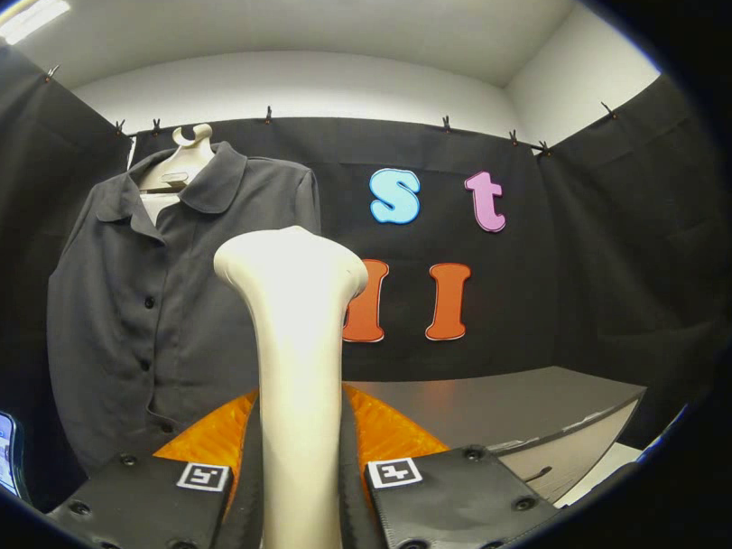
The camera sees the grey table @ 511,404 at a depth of 44.3cm.
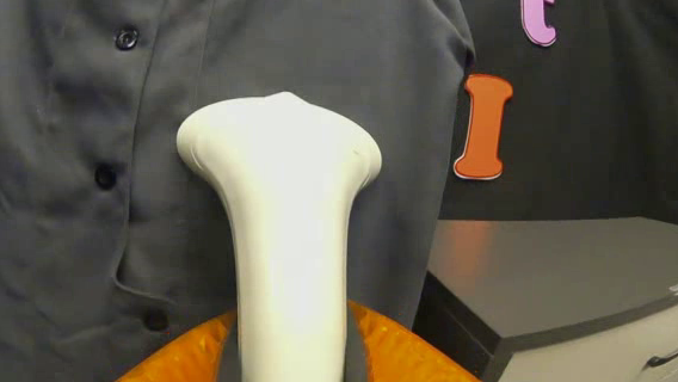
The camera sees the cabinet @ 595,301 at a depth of 24.8cm.
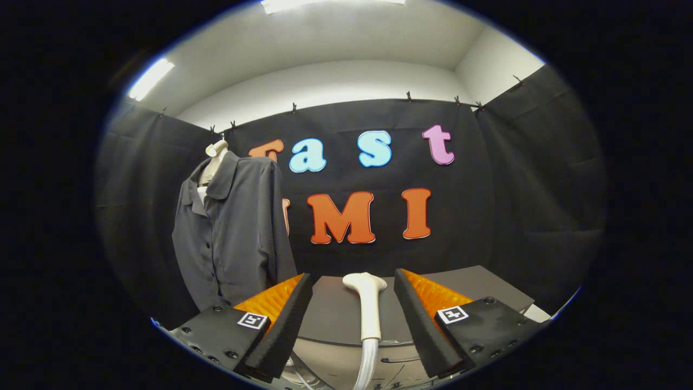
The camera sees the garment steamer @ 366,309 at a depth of 30.0cm.
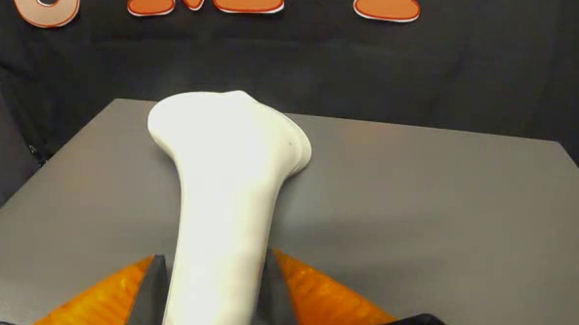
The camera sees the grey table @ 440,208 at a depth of 25.2cm.
